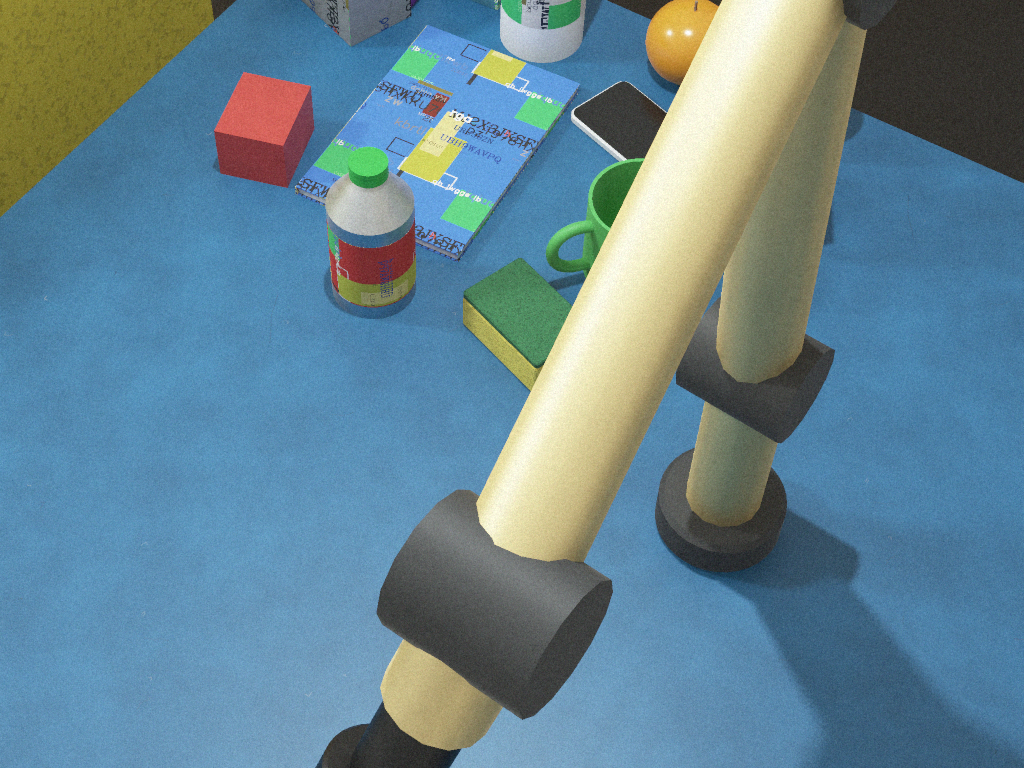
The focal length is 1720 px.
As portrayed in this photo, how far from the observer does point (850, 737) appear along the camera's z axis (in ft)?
3.851

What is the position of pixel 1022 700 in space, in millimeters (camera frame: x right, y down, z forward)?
(354, 219, 1195)

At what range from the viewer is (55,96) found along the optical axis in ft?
5.878

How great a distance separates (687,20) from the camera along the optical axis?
1487 millimetres

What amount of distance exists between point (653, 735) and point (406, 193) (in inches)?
17.45

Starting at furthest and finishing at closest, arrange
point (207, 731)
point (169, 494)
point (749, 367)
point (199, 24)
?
1. point (199, 24)
2. point (169, 494)
3. point (207, 731)
4. point (749, 367)

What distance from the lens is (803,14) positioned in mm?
752

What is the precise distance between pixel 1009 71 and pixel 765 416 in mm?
1701

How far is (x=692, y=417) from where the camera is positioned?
4.353 ft

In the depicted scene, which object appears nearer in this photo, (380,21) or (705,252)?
(705,252)

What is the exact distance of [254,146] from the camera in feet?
4.663

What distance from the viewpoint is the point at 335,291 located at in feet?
4.504

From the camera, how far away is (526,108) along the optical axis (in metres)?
1.503

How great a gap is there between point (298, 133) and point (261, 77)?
59mm

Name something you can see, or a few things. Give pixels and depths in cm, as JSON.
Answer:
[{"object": "bottle", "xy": [371, 237], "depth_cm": 129.3}, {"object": "book", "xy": [450, 133], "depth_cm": 148.3}]

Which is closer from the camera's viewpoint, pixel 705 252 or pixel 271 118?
pixel 705 252

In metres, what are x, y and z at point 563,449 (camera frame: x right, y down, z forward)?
(0.022, 0.028, 0.736)

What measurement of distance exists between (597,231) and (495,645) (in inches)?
26.40
